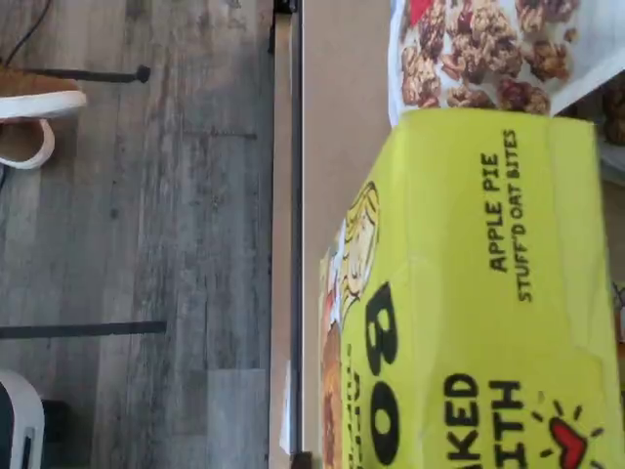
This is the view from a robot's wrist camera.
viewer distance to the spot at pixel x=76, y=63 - 110.2 cm
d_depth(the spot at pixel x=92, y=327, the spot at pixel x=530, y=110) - 74.1 cm
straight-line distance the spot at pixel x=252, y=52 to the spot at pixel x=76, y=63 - 32.6 cm
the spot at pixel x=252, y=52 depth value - 114.7 cm
